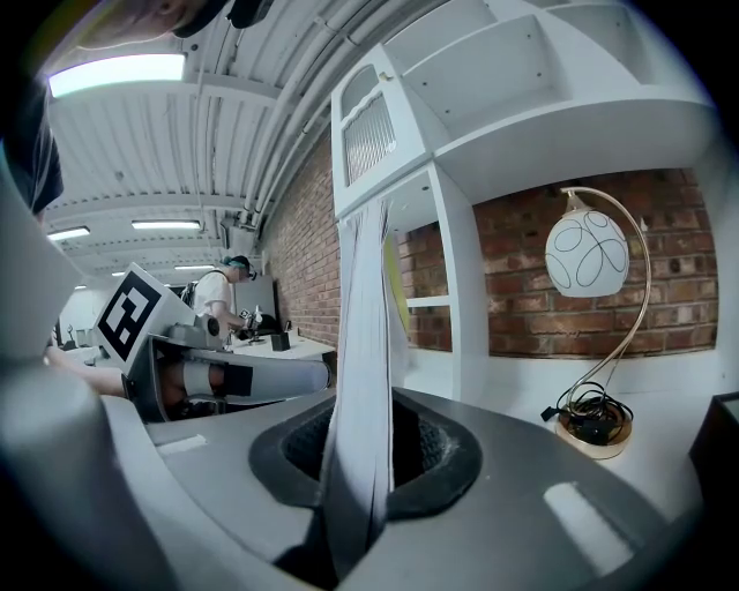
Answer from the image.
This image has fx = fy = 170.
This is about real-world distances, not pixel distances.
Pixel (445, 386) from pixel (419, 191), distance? The distance is about 52 cm.
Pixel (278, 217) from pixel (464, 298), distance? The distance is about 257 cm.
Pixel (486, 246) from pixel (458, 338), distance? The distance is about 36 cm.
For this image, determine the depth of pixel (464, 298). It's 27 cm away.
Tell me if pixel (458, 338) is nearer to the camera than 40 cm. yes
